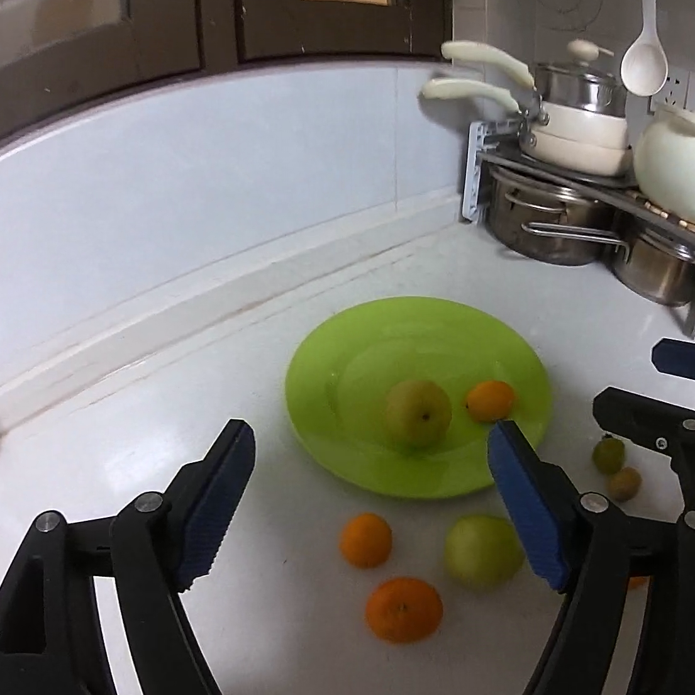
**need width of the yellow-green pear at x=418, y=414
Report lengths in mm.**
I'd put it at 48 millimeters.

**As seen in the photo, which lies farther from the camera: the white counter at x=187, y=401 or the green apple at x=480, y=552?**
It would be the white counter.

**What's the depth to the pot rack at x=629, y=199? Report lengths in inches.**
Somewhere near 15.1 inches.

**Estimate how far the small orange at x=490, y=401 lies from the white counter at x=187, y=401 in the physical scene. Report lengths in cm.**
roughly 26.0 centimeters

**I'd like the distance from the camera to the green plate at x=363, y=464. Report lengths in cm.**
Around 25.5 centimeters.

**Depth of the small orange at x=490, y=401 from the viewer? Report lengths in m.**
Around 0.279 meters.

